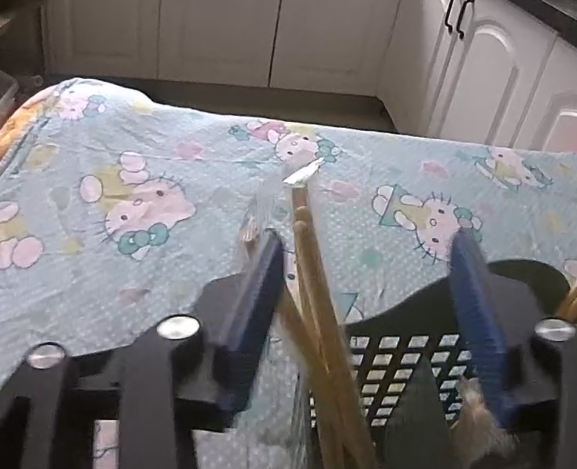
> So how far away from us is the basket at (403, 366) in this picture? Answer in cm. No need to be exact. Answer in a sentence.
That's 22 cm.
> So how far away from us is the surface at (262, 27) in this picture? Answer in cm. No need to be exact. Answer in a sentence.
That's 144 cm.
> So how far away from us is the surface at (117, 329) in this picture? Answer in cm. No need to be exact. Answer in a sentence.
That's 32 cm.
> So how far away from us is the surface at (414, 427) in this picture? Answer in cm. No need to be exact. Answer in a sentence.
That's 21 cm.
